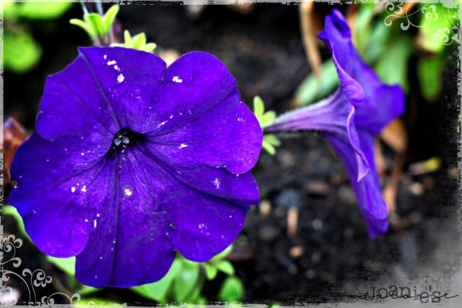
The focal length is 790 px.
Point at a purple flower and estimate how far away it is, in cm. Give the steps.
Position in the image: (137, 164)
Edge pixels: (29, 233), (239, 99)
Apparent size = √((239 - 29)² + (233 - 99)²) = 249 px
Real size ≈ 6.6 cm
Distance from the camera = focal length · real size / apparent size = 790 · 6.6 / 249 = 20.9 cm
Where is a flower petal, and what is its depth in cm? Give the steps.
Position in the image: (128, 227)
Edge pixels: (116, 286), (138, 157)
Apparent size = √((138 - 116)² + (286 - 157)²) = 131 px
Real size ≈ 3.5 cm
Distance from the camera = focal length · real size / apparent size = 790 · 3.5 / 131 = 21.1 cm
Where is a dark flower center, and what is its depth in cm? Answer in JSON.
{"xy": [126, 139], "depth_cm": 21.6}
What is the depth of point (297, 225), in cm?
32.0
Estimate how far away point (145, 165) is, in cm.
21.6
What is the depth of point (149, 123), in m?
0.210
